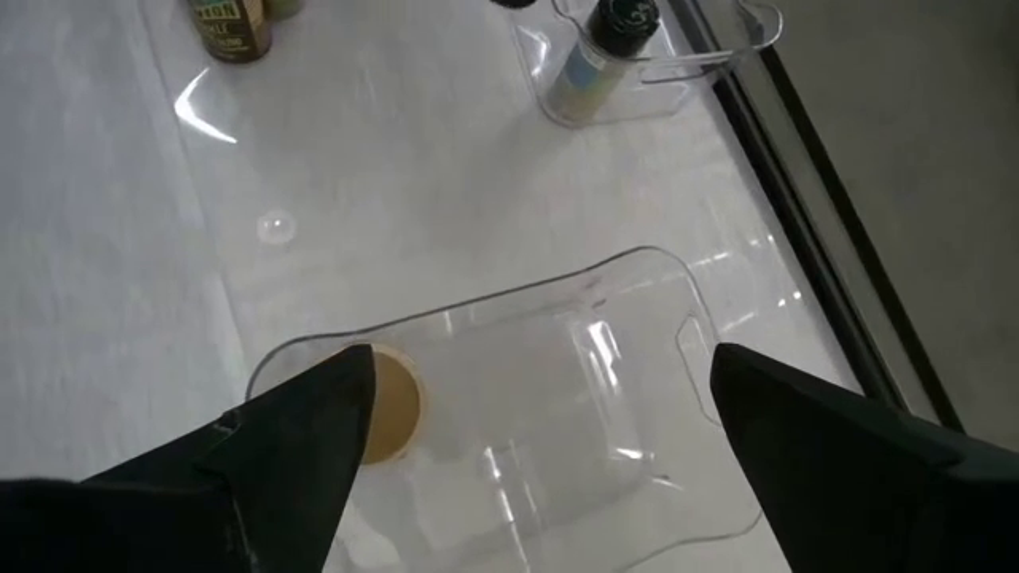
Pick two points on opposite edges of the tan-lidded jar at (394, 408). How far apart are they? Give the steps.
Actual size: about 5.0 cm
Endpoints: (390, 459), (400, 353)
Apparent size = sqrt((400 - 390)^2 + (459 - 353)^2) = 106 px
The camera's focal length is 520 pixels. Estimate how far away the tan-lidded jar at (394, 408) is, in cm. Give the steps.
Distance = focal length * actual size / apparent size = 520 * 5.0 / 106 = 24.5 cm
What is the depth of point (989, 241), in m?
1.663
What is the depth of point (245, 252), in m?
0.360
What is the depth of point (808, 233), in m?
0.462
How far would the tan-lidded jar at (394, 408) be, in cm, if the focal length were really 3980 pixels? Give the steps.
Distance = focal length * actual size / apparent size = 3980 * 5.0 / 106 = 187.7 cm
